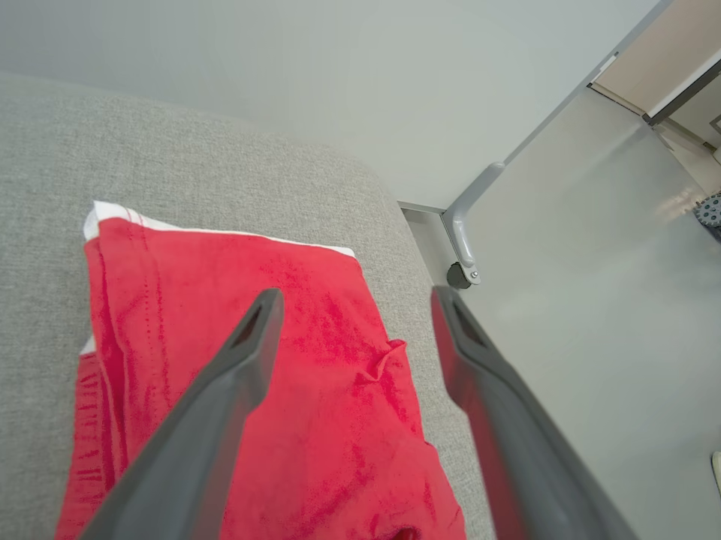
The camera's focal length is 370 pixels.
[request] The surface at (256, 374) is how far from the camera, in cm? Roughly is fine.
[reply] 8
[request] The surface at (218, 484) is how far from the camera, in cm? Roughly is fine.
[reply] 7
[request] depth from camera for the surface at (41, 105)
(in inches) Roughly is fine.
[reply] 8
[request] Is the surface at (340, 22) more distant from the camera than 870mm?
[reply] no
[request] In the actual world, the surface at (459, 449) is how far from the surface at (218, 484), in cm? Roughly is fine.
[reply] 19
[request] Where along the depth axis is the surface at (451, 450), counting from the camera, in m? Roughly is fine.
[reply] 0.22
